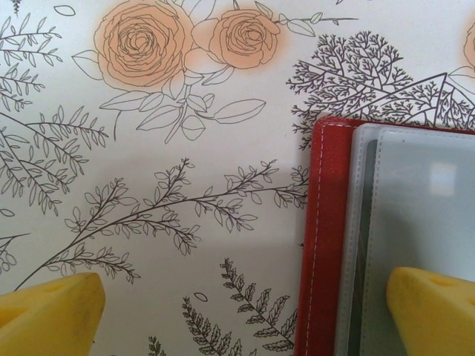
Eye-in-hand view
how far till the fingertips are even with the flowered table cover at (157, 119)
=> 4.1cm.
Determine if the flowered table cover is positioned left of the end effector. Reply YES or NO.
=> YES.
My hand camera: how far up or down to the flowered table cover from my aim?
=> Up: 4.4cm.
